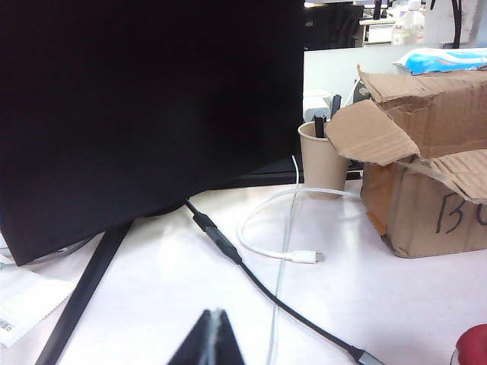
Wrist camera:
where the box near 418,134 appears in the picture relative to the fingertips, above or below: above
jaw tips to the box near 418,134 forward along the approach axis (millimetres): 304
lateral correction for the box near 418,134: right
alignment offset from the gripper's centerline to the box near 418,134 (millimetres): right by 196, down by 62
